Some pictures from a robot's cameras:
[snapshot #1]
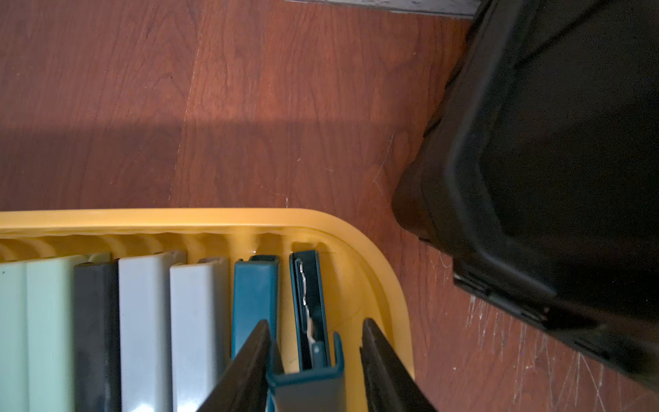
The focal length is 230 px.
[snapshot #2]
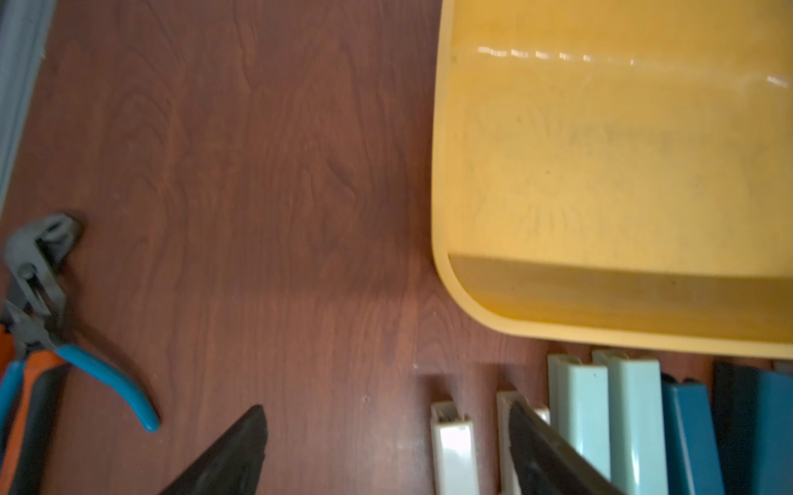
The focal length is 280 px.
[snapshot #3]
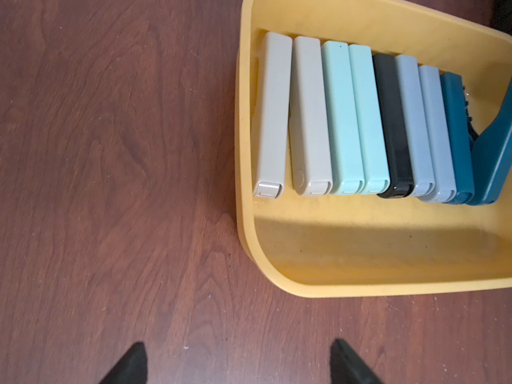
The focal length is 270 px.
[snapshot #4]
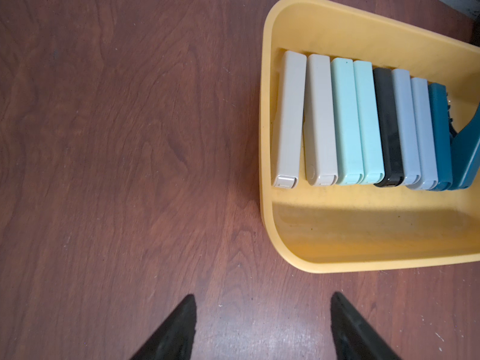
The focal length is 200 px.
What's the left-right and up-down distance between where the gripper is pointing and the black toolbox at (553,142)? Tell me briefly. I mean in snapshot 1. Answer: You'd go 48 millimeters to the right and 77 millimeters up.
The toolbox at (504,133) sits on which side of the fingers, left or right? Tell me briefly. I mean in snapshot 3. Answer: Should be right.
